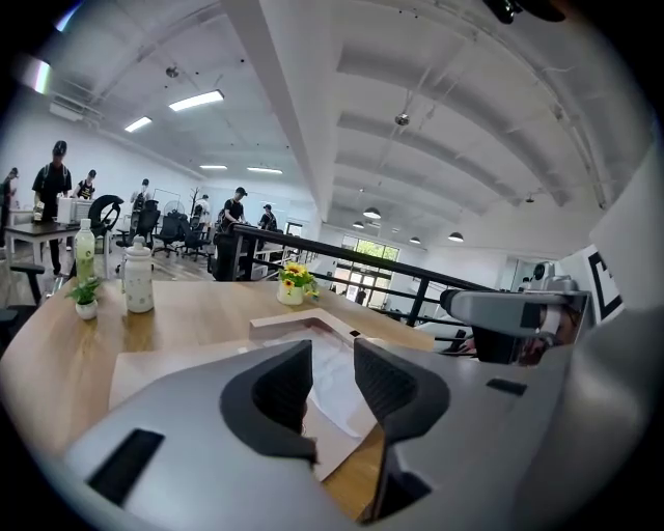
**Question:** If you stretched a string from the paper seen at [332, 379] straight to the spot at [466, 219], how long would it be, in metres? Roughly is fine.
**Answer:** 7.4 m

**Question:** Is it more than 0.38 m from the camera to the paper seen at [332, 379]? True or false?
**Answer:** false

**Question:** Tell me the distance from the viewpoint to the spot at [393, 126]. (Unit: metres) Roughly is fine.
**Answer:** 2.5 m

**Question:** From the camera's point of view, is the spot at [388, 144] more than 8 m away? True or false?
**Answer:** false

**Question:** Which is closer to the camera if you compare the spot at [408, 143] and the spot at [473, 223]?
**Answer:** the spot at [408, 143]

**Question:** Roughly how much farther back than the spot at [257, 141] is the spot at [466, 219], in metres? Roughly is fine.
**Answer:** 1.5 m

